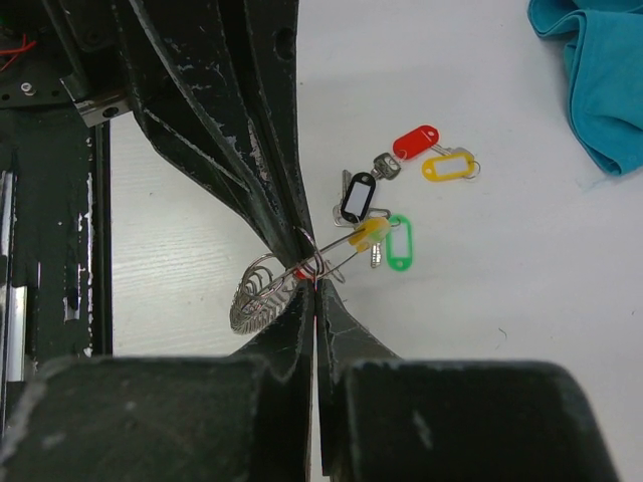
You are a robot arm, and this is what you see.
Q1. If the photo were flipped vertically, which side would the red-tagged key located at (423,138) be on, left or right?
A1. Right.

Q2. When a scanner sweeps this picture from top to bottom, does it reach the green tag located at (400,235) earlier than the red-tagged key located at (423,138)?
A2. No.

